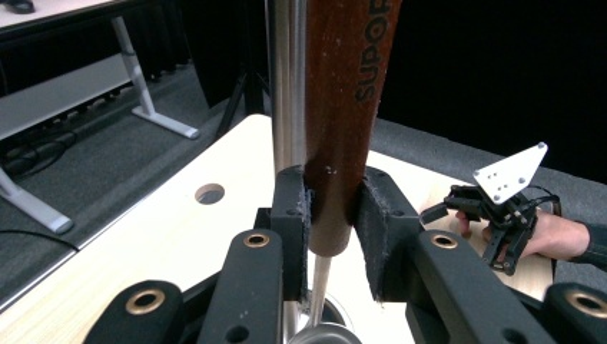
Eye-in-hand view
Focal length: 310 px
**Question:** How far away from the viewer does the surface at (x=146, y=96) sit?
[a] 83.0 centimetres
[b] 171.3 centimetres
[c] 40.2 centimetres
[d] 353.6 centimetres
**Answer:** b

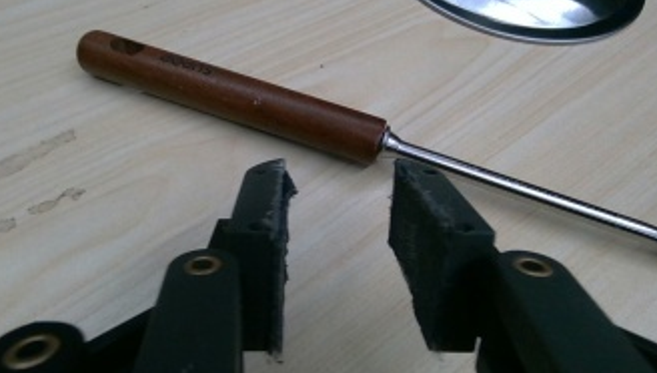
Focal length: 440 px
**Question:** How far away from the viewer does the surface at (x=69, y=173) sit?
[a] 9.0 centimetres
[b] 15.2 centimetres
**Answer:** b

